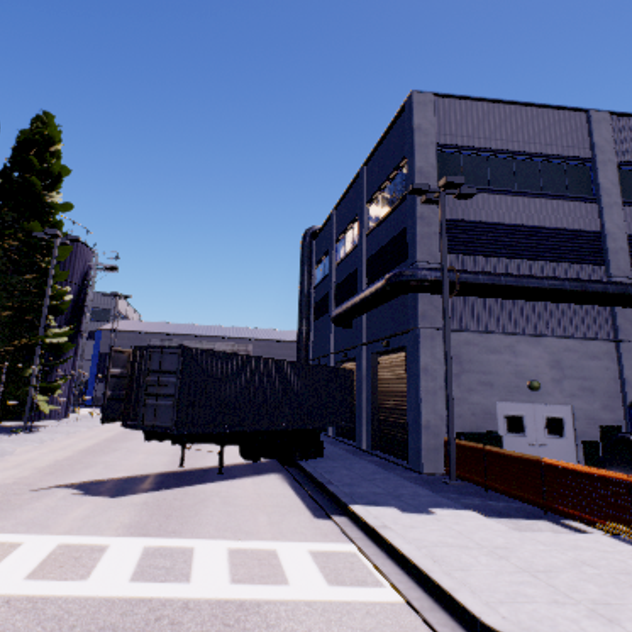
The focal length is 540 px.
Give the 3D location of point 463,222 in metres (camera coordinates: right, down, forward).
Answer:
(5.93, -3.89, 22.12)

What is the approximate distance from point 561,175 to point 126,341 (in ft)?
175

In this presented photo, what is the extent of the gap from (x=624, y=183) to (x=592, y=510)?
1657cm

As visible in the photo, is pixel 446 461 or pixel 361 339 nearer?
pixel 446 461

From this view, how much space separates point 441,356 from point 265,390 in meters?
6.70

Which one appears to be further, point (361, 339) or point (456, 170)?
point (361, 339)

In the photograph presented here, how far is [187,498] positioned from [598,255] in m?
18.7

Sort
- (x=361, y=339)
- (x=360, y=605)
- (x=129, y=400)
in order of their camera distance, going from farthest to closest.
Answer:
(x=361, y=339) → (x=129, y=400) → (x=360, y=605)

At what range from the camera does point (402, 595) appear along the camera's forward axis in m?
8.23

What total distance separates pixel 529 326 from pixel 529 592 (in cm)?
1540

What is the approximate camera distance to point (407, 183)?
74.0 feet

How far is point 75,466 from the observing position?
17855mm

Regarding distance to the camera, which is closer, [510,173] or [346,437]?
[510,173]

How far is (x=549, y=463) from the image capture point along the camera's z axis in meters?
14.2

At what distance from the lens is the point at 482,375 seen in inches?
844

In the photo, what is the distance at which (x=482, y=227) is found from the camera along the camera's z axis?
2225cm

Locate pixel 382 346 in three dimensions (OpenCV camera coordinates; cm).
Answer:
(301, 123, 2607)

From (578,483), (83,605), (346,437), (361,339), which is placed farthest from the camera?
(346,437)

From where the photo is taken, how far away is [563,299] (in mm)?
21007

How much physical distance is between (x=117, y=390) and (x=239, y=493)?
4691 millimetres

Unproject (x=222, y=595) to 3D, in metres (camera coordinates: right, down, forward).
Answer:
(-1.27, 3.61, 7.78)

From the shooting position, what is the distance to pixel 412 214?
2186cm

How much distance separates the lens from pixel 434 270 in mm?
20148
